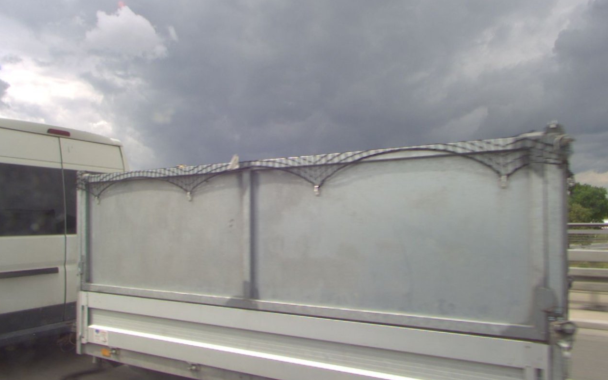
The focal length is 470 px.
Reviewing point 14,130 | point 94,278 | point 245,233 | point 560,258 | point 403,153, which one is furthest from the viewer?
point 94,278

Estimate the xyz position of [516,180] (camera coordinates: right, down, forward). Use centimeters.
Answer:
(88, -4, 204)

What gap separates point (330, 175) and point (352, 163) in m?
0.13

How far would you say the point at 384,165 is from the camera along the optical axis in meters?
2.28

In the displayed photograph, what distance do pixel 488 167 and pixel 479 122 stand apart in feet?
0.66

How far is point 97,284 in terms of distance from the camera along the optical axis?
446 cm

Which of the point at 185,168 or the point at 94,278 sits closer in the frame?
the point at 185,168

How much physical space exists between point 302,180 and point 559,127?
118cm

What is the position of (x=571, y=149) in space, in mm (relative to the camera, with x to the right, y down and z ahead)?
(1052, -150, 1948)

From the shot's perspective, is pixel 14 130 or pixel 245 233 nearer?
pixel 245 233

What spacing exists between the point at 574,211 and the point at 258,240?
149 cm

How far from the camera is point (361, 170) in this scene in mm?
2364

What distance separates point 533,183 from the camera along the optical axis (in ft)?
6.66

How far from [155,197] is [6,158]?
1.70 meters

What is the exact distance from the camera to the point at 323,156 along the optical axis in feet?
7.92

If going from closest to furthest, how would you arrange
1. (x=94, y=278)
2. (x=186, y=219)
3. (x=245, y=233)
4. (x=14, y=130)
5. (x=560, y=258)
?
1. (x=560, y=258)
2. (x=245, y=233)
3. (x=186, y=219)
4. (x=14, y=130)
5. (x=94, y=278)

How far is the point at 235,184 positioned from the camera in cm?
273

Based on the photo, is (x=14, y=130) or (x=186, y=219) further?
(x=14, y=130)

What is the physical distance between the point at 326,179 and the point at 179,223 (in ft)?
3.45

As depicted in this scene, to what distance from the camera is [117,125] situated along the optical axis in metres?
4.87

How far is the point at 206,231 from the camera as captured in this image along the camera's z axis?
2.80 metres

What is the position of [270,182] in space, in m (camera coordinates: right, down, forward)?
(-0.18, -0.04, 2.58)

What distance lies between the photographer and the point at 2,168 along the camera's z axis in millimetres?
3751
